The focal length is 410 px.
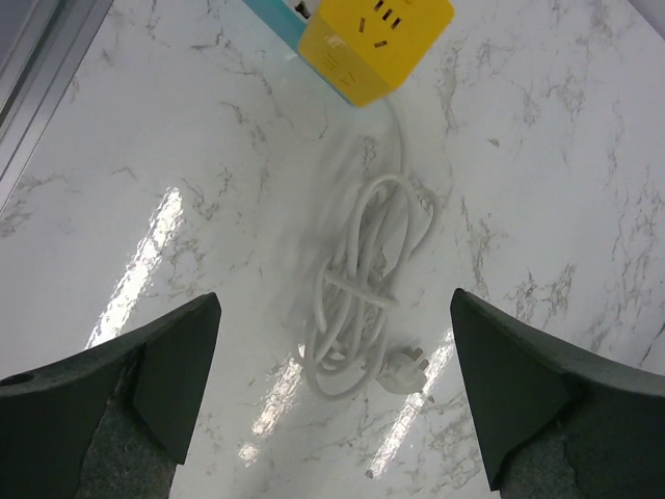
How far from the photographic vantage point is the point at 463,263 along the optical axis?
0.360 m

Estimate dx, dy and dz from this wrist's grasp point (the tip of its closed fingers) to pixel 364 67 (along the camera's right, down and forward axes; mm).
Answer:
(16, -119, 72)

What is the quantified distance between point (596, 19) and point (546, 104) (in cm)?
8.6

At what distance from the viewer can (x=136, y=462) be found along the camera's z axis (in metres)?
0.088

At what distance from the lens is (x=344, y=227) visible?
0.324 m

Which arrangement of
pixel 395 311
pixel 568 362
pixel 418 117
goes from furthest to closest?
pixel 395 311, pixel 418 117, pixel 568 362

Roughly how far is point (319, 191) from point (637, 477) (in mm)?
272

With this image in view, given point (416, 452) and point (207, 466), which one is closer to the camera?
point (207, 466)

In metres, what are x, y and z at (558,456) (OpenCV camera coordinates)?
(0.042, 0.040, 0.078)

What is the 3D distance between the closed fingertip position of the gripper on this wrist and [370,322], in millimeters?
202

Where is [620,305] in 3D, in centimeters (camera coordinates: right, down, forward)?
(29.3, 5.6, 41.9)

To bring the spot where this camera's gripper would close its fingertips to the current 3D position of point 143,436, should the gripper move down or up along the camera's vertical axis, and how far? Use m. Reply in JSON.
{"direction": "down", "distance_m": 0.024}

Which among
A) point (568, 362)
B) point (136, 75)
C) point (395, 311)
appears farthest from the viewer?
point (395, 311)

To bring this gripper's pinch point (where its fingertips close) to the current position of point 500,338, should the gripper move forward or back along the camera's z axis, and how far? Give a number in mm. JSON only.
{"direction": "back", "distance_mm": 45}

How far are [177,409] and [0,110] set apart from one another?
10.20 inches

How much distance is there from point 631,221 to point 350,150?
30.0 cm

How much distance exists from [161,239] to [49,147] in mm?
90

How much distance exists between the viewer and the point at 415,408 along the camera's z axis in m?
0.374

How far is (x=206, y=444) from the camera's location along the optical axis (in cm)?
32.7

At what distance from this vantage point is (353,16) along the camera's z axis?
0.210m

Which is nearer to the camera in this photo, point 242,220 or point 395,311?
point 242,220

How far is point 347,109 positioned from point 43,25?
202 mm

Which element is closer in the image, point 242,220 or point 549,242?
point 242,220

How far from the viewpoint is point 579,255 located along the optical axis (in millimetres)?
392

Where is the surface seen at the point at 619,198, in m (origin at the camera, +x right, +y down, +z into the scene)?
(0.274, -0.052, 0.393)

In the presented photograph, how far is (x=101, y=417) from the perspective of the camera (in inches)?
2.97

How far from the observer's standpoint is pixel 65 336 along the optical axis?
0.285 metres
